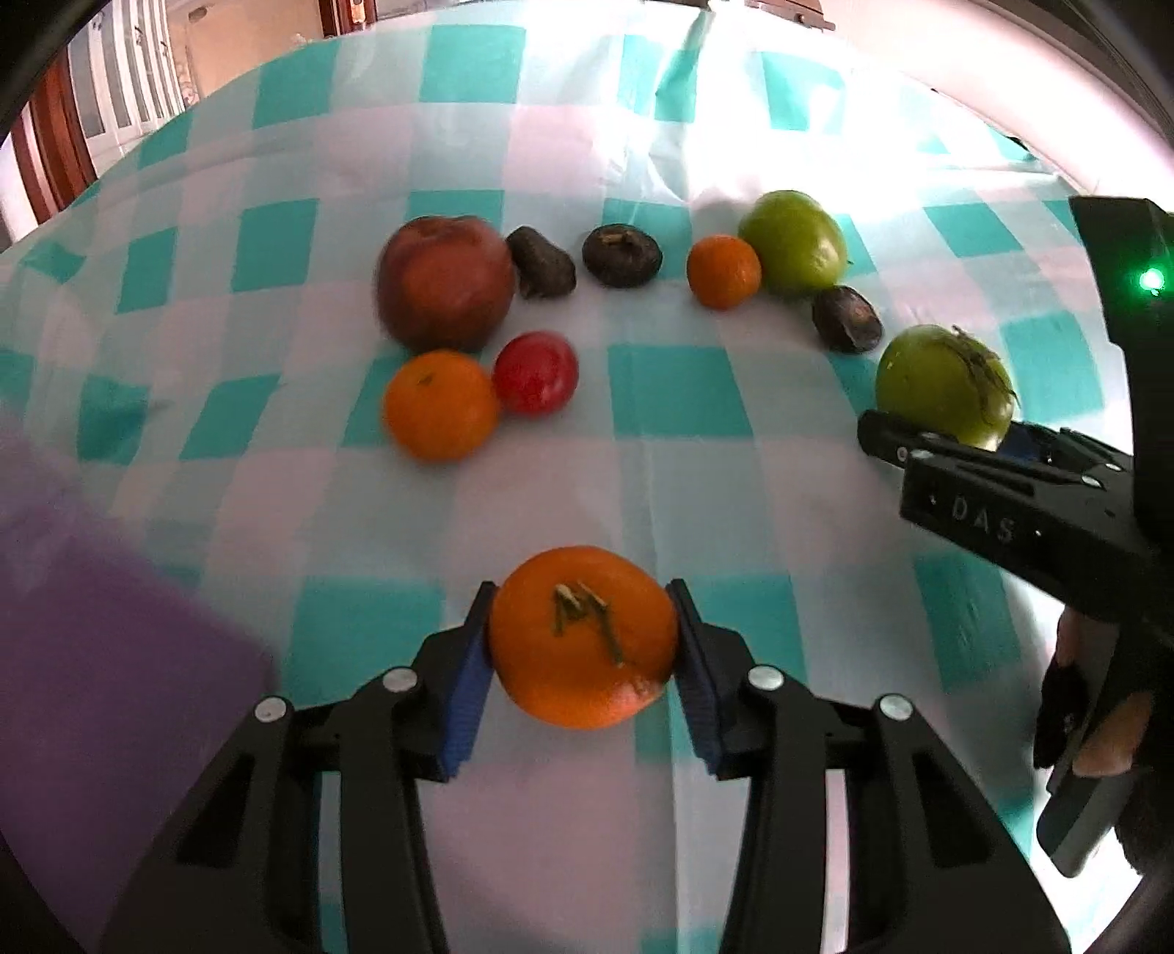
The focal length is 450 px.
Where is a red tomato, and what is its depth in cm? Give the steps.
Pixel: (534, 373)
Endpoints: (491, 374), (579, 374)
Apparent size = 579 - 491 = 88 px
True size: about 3.2 cm
Distance = focal length * true size / apparent size = 450 * 3.2 / 88 = 16.4 cm
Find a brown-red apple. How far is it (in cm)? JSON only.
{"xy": [445, 283], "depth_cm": 15.8}
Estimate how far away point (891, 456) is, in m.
0.143
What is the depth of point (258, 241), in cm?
18.5
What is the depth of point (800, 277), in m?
0.190
